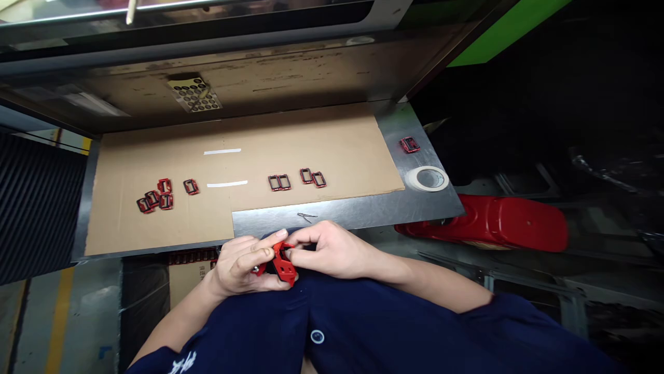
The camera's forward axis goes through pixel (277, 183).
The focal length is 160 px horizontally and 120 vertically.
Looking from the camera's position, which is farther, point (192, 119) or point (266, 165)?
point (192, 119)

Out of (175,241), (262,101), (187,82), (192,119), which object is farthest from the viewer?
(192,119)

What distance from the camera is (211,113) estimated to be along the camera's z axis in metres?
0.576

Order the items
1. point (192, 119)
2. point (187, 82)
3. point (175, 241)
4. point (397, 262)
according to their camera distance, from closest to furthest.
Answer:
point (397, 262) → point (187, 82) → point (175, 241) → point (192, 119)

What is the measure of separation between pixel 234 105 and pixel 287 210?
1.593ft

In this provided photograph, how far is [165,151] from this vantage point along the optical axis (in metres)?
0.593

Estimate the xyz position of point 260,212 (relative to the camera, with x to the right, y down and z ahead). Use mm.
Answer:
(-54, 120, 509)

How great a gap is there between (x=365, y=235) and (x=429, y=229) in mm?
386

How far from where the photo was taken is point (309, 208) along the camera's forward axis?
1.657ft

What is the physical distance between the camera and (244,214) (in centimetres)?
51.3

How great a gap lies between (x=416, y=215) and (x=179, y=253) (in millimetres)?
1052

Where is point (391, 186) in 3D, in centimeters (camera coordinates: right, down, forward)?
(35.7, 1.4, 51.3)

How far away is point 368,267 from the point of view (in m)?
0.173

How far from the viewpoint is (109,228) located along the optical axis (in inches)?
20.51

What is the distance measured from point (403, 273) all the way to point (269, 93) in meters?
0.616

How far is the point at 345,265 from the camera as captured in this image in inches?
6.63

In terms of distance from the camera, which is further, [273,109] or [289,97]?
[273,109]

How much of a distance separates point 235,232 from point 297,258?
1.207ft

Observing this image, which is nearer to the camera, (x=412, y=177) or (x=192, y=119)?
(x=412, y=177)

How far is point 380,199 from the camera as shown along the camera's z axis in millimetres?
509

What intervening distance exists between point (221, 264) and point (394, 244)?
1489 millimetres

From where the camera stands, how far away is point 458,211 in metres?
0.505

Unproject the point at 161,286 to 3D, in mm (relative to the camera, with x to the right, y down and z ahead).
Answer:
(-523, 619, 738)
